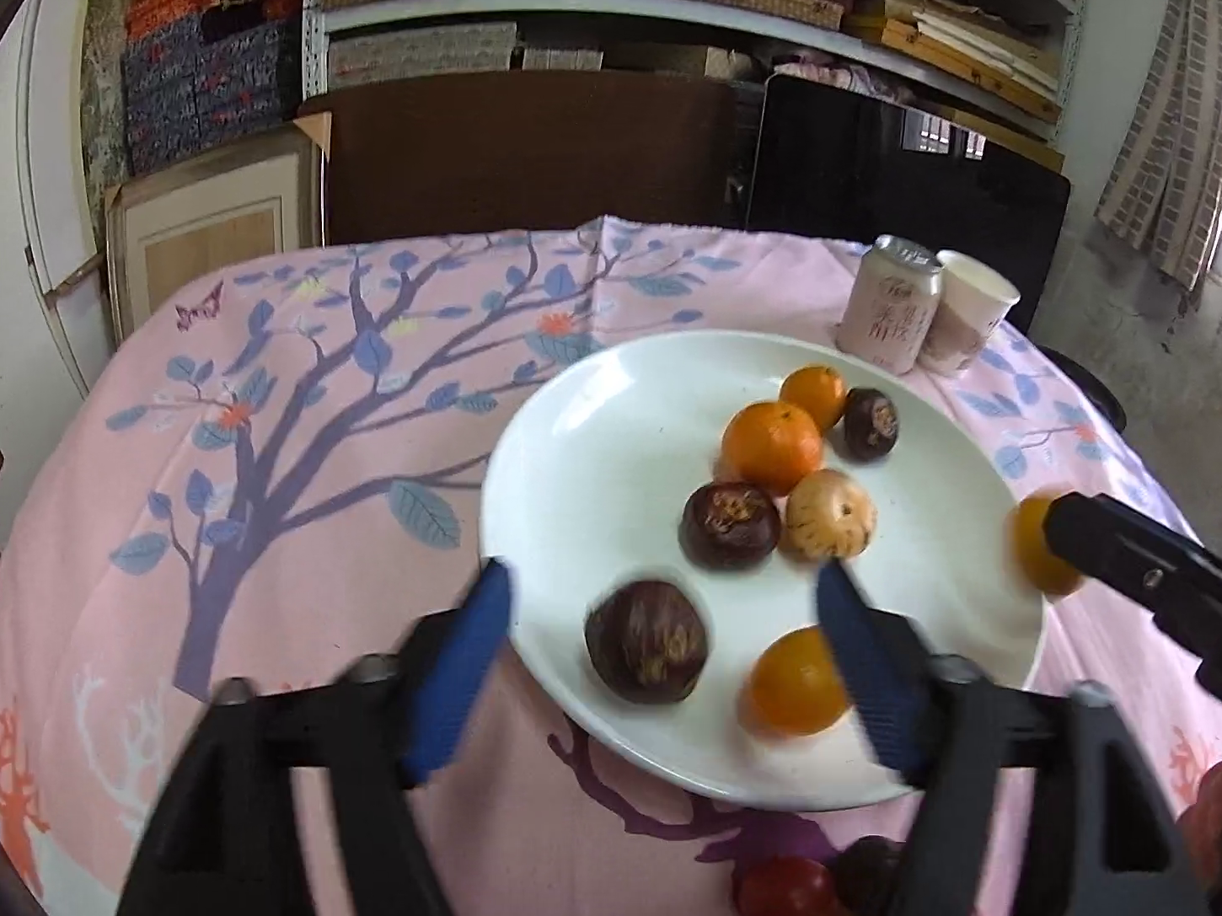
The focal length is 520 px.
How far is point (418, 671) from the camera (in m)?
0.071
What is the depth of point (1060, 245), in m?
1.169
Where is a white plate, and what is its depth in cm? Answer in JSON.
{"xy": [592, 475], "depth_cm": 24.1}
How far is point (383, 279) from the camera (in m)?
0.368
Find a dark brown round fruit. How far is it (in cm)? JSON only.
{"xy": [869, 415], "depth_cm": 26.2}
